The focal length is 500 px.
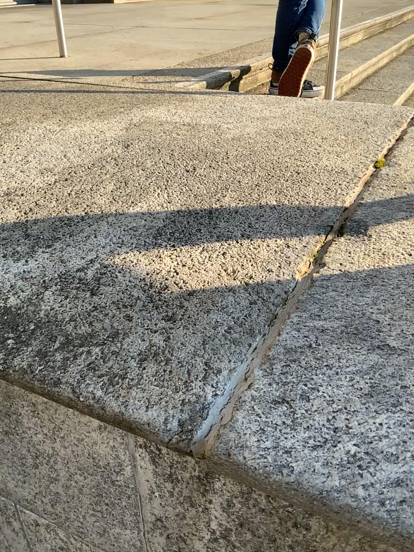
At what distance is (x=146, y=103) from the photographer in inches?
63.0

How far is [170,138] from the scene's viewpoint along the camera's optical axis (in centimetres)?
122

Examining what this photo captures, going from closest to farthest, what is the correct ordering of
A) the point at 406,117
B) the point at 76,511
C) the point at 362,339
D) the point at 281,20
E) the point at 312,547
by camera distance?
1. the point at 362,339
2. the point at 312,547
3. the point at 76,511
4. the point at 406,117
5. the point at 281,20

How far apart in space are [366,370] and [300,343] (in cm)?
8

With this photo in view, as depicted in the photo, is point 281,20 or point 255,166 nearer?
point 255,166

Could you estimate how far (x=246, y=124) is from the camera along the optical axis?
4.35 feet

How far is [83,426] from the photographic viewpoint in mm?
758

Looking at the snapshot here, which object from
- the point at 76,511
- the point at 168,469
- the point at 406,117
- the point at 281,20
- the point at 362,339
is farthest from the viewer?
the point at 281,20

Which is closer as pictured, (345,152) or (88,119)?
(345,152)

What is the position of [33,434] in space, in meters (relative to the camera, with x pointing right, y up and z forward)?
(-0.29, -0.27, 0.86)

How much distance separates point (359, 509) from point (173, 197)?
629mm

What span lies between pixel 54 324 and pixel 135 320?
97 millimetres

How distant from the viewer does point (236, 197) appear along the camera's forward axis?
2.94 feet

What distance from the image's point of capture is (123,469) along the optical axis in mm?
772

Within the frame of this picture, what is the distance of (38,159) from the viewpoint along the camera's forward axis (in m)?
1.11

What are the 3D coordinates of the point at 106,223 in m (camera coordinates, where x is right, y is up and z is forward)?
(-0.17, 0.09, 0.83)

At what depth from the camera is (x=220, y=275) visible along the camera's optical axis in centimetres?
68

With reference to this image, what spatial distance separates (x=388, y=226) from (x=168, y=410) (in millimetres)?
490

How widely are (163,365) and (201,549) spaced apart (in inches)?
15.7

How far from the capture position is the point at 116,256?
73 centimetres

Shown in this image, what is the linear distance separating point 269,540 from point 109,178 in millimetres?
694

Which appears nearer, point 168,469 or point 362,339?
point 362,339

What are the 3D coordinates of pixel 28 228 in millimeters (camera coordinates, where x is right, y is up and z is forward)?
(-291, 78, 822)
